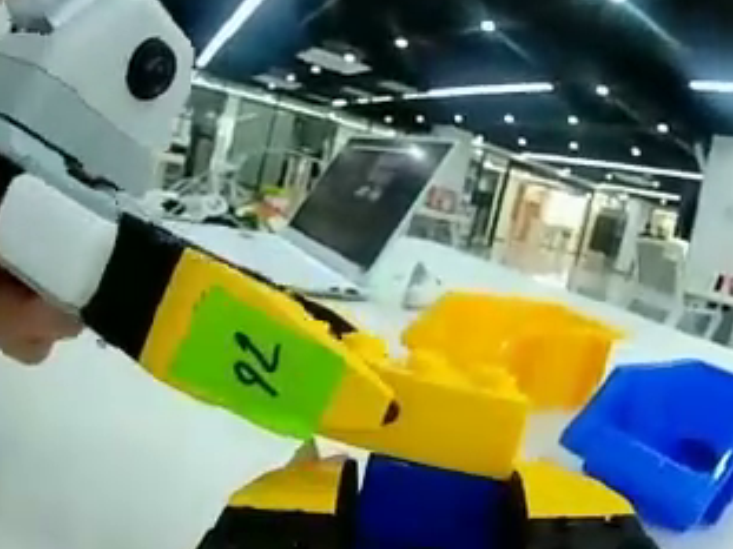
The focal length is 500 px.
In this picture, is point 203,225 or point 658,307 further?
point 658,307

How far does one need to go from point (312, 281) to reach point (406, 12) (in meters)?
4.154

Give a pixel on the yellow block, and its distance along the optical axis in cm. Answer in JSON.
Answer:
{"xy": [453, 420], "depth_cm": 10.0}

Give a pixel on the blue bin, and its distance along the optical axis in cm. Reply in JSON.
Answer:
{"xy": [684, 432], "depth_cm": 33.8}

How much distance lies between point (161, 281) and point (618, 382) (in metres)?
0.303

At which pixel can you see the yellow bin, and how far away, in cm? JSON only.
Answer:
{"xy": [517, 338], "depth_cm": 37.1}

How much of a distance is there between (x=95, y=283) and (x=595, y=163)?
524.5 cm

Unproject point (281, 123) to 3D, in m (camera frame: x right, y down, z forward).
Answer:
(-0.946, -1.612, 5.168)

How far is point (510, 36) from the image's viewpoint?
390.0cm

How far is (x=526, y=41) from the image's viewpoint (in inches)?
152.70

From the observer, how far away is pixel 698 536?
0.225 m

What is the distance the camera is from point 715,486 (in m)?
0.206

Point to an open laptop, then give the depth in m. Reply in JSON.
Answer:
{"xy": [361, 194], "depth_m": 0.801}

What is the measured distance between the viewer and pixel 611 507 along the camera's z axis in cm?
7.7

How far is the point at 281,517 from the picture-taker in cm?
8.1

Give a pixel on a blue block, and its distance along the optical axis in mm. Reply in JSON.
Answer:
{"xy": [430, 538], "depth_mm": 97}

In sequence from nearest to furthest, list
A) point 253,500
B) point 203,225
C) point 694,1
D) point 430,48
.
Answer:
point 253,500 → point 203,225 → point 694,1 → point 430,48

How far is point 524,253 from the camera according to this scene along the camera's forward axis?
470.1cm

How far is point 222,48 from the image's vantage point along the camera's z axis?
5.087 meters

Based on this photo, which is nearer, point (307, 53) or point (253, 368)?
point (253, 368)

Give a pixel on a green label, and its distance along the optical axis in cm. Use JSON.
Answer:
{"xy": [246, 359], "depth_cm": 8.9}

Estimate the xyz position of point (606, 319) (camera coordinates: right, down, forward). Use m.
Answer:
(0.507, 0.104, 0.969)

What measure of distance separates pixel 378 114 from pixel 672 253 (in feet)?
11.927
